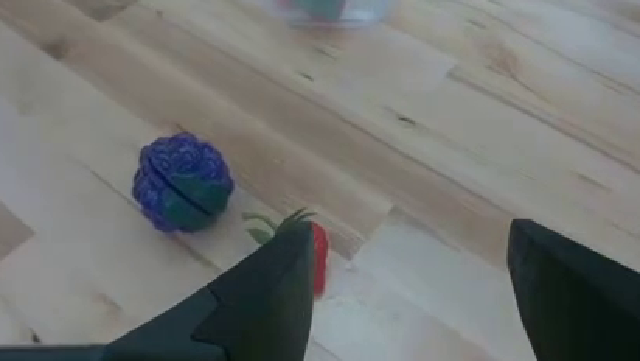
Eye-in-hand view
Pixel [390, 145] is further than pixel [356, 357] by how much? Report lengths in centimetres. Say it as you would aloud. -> seven centimetres
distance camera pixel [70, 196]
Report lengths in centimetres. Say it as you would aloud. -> thirty centimetres
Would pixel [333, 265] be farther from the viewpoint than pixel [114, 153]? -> no
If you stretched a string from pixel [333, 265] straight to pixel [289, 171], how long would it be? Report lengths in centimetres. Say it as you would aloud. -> seven centimetres
